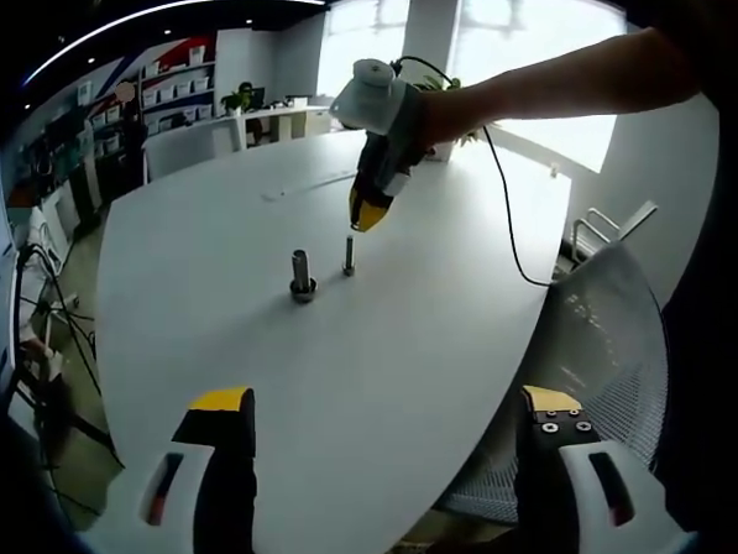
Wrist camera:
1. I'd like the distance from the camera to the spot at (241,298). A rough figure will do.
322 millimeters
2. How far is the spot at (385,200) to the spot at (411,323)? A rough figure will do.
150 millimeters
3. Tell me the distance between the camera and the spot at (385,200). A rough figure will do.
288 millimeters
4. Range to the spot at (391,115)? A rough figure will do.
218 millimeters
